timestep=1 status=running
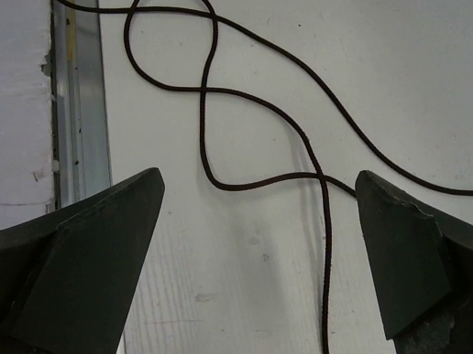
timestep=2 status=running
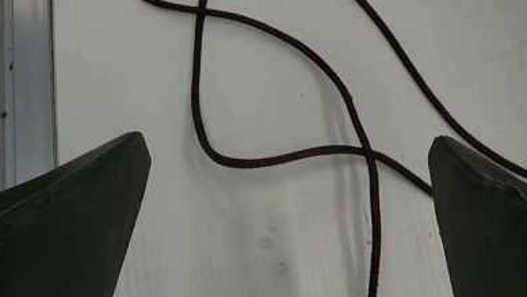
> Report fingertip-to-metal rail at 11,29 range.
22.3cm
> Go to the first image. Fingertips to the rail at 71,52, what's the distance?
26.0cm
